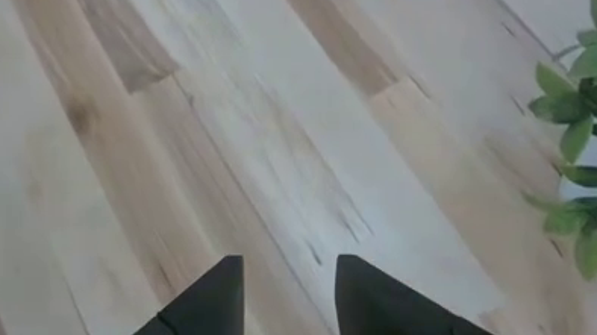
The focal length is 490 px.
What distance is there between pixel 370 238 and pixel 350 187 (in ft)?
0.11

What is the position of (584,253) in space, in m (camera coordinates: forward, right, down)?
(0.220, 0.120, 0.037)

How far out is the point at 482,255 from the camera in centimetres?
30.3

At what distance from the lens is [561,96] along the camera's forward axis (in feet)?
0.77

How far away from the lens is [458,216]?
0.31 m

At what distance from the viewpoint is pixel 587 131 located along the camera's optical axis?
0.22 metres

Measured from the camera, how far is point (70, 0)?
35.4 centimetres

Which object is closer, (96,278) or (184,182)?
(96,278)

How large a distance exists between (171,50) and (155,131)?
2.47 inches

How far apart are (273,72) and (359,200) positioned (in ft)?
0.35

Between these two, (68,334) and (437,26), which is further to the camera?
(437,26)

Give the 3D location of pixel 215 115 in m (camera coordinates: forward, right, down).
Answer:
(0.326, -0.056, -0.034)

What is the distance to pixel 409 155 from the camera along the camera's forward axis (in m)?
0.32

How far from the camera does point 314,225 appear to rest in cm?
30.3

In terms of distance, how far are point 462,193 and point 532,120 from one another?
2.82 inches

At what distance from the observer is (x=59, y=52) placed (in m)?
0.34

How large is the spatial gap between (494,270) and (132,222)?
22.0 centimetres

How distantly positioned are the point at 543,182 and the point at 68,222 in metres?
0.30

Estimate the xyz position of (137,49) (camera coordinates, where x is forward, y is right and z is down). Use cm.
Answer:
(34.2, -11.5, -8.4)

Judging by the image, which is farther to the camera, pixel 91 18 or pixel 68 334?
pixel 91 18

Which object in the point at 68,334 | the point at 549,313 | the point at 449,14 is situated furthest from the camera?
the point at 449,14

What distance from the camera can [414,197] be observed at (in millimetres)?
314

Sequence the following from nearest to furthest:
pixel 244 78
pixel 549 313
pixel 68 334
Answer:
pixel 68 334 → pixel 549 313 → pixel 244 78
